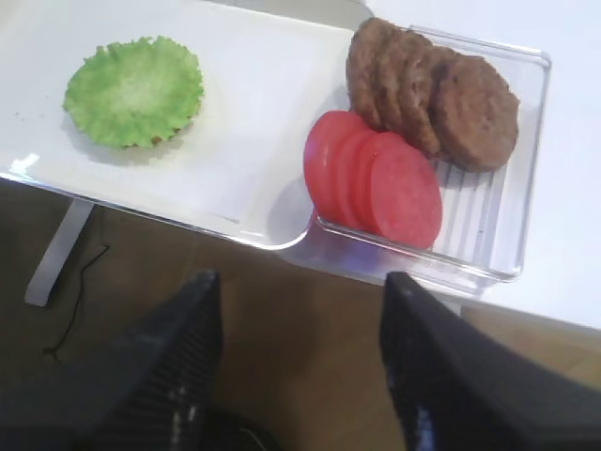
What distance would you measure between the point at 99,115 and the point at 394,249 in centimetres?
26.2

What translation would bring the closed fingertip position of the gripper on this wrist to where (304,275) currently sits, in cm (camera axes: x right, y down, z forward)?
(0.5, 14.0, 105.0)

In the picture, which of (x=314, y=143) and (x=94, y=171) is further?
(x=94, y=171)

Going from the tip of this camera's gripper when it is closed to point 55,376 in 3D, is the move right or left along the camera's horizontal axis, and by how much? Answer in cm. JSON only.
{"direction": "left", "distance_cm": 3.6}

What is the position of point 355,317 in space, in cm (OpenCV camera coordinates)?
(12.8, 25.9, 112.3)

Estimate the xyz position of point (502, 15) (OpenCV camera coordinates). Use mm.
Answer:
(191, -187, 443)

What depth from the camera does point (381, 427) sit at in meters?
1.017

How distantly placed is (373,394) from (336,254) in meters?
0.812

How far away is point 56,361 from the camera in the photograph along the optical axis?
3.613 feet

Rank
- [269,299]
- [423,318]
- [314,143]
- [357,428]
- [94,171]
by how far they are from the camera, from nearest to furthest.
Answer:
[423,318] → [314,143] → [94,171] → [357,428] → [269,299]

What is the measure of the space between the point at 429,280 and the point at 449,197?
70 mm

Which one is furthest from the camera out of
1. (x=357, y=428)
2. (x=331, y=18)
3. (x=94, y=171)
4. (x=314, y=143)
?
(x=357, y=428)

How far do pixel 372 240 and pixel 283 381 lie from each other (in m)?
0.861

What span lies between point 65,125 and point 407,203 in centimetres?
29.7

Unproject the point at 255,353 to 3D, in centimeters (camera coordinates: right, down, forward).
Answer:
(-11.2, 33.9, 109.5)

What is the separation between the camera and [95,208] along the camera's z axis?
4.201 feet

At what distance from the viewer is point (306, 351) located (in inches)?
43.02

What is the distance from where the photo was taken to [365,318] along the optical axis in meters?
1.120

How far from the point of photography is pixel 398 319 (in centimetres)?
10.3

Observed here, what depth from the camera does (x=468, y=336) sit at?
8.4 centimetres

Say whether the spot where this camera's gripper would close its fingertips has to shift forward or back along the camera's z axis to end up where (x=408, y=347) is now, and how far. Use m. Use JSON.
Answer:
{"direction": "back", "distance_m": 0.026}

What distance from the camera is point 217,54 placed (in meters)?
0.431

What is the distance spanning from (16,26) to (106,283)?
2.792ft

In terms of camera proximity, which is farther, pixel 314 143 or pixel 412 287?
pixel 314 143

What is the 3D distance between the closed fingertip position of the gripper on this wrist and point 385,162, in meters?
0.204

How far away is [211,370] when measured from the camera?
0.368 ft

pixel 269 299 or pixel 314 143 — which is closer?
pixel 314 143
